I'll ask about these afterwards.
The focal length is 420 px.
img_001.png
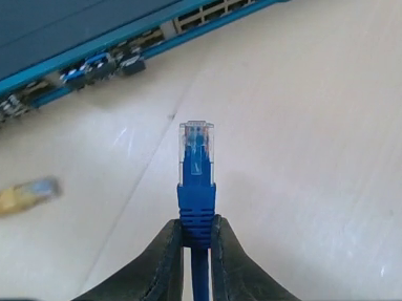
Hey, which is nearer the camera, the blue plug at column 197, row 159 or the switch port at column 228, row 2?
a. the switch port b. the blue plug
b
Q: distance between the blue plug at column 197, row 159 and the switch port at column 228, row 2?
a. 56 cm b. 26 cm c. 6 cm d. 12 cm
d
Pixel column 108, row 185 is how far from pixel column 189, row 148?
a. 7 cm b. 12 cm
b
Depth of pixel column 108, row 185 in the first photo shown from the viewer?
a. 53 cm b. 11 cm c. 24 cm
c
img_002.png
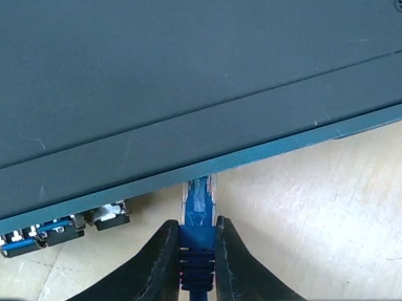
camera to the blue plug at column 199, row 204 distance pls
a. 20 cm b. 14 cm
b
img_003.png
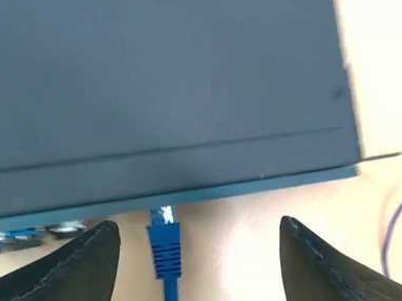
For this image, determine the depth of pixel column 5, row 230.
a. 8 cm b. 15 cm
b
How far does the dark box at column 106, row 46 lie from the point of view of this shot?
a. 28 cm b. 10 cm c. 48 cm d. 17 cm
d
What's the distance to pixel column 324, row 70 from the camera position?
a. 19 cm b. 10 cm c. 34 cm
a
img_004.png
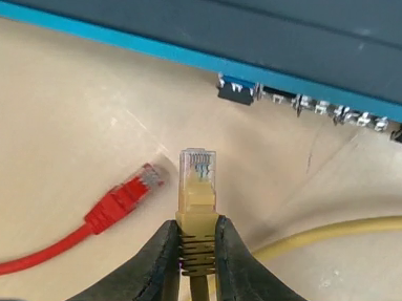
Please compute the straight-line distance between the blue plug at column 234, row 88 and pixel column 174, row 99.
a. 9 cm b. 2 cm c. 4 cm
c
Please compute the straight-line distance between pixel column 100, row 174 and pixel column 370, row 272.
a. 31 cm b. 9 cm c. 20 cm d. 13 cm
d
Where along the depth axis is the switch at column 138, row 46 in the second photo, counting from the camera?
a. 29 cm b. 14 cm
b
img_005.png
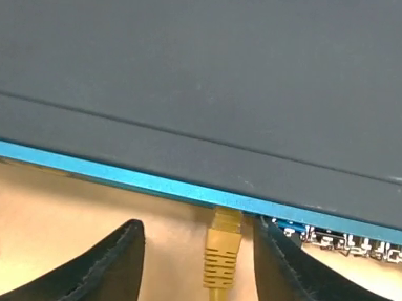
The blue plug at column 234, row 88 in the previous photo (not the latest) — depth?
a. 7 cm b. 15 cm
b
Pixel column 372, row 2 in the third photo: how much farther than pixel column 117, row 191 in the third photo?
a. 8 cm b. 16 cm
a
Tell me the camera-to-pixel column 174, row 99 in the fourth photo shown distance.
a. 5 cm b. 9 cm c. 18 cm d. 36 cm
c
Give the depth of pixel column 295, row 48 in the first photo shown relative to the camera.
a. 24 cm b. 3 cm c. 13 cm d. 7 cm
a
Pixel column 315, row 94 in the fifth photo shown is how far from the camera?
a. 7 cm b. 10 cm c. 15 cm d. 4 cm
c
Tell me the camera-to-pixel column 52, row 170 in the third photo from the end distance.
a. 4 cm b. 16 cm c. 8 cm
b
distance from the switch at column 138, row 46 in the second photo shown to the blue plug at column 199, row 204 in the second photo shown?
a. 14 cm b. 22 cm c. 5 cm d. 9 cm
c
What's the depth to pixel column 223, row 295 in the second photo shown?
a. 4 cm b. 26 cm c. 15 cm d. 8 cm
d
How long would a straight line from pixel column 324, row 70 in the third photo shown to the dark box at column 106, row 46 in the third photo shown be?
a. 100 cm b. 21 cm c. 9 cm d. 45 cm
c
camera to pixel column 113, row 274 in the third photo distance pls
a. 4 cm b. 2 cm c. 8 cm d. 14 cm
d
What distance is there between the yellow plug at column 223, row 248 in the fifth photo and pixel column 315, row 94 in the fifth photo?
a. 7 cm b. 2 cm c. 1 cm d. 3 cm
a
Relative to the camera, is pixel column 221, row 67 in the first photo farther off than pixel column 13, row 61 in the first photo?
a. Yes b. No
a
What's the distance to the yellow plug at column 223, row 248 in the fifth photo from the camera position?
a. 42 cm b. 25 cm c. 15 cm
c
